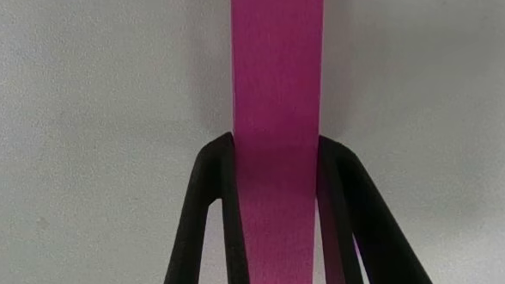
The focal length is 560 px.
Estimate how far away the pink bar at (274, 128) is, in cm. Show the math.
Actual span ~ 1.7 cm
Edges: (233, 128), (319, 128)
Span in the image = 319 - 233 = 86 px
Distance from the camera = focal length * actual span / span in the image = 560 * 1.7 / 86 = 11.1 cm
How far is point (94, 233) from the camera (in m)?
0.140
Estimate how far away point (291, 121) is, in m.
0.110
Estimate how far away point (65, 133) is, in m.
0.129
